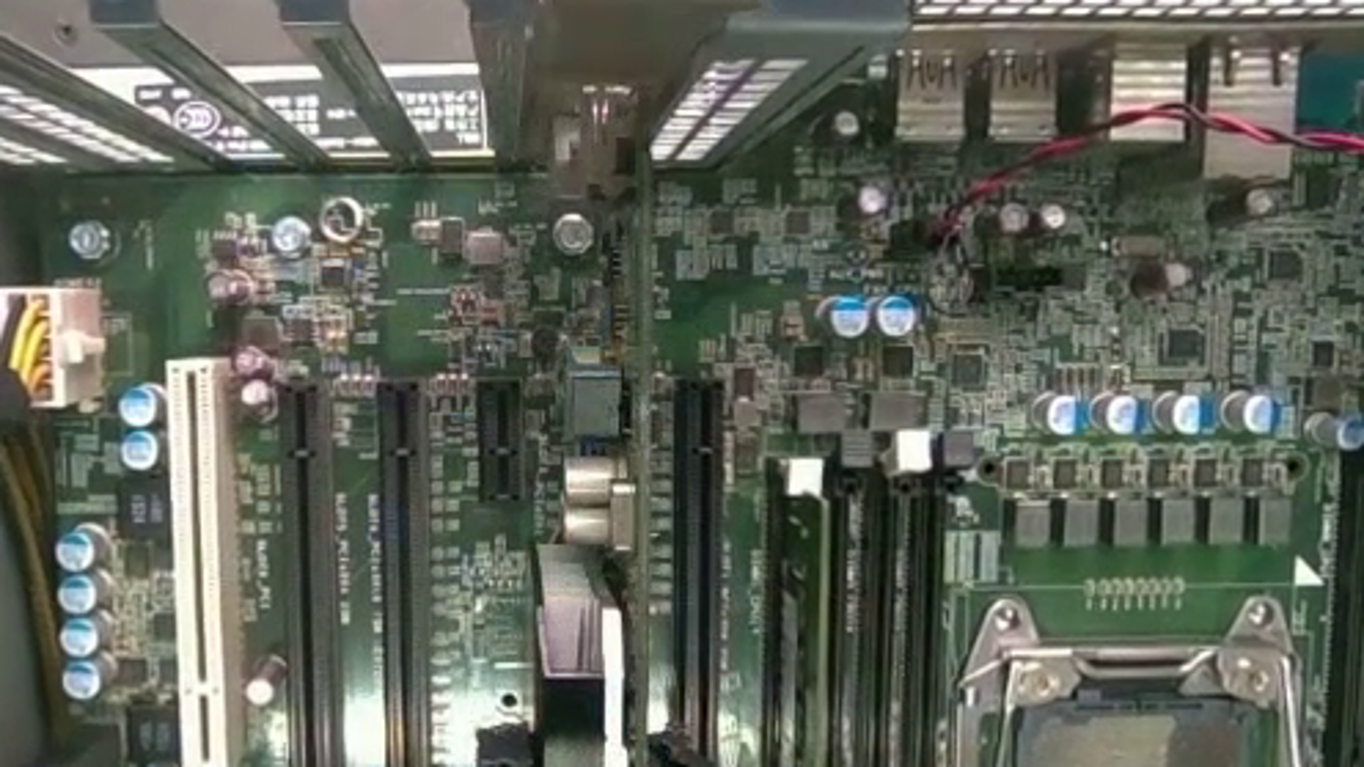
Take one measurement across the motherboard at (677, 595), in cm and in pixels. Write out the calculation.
True size ≈ 27.1 cm
Opposite edges: (64, 640), (1331, 549)
Apparent size = sqrt((1331 - 64)^2 + (640 - 549)^2) = 1270 px
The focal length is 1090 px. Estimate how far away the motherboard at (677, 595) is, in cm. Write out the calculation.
Distance = focal length * true size / apparent size = 1090 * 27.1 / 1270 = 23.3 cm
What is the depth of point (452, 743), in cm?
23.4
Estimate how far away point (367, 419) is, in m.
0.229
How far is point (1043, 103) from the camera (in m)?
0.206
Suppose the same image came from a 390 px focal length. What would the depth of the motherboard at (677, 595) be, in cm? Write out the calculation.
Distance = focal length * true size / apparent size = 390 * 27.1 / 1270 = 8.3 cm
